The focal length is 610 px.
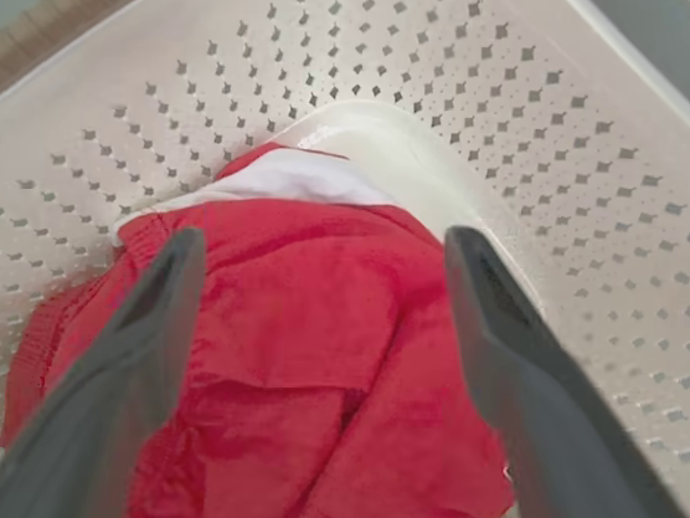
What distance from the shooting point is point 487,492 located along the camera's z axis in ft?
0.761

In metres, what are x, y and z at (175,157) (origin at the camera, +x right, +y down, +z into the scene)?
(-0.067, -0.041, 0.236)

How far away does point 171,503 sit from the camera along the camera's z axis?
23.5cm

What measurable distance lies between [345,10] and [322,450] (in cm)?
16.9

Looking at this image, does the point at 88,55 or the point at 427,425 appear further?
the point at 427,425

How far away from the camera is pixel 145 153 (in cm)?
22.1

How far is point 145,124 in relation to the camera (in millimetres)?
207

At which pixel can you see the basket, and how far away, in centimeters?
(26, 37), 14.5 centimeters

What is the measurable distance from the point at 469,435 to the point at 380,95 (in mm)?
149

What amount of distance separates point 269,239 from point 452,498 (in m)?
0.123

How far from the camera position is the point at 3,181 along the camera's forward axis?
17.4 cm

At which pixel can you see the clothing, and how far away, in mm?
(297, 373), 235 mm

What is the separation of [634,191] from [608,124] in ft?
0.092

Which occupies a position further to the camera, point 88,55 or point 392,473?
point 392,473

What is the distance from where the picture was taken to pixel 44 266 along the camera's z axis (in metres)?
0.224

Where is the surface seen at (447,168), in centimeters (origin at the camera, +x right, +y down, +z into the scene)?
(4.8, -4.2, 28.0)

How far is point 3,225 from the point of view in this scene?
0.188 meters

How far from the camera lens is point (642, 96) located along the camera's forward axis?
0.195m

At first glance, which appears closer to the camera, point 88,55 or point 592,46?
point 88,55
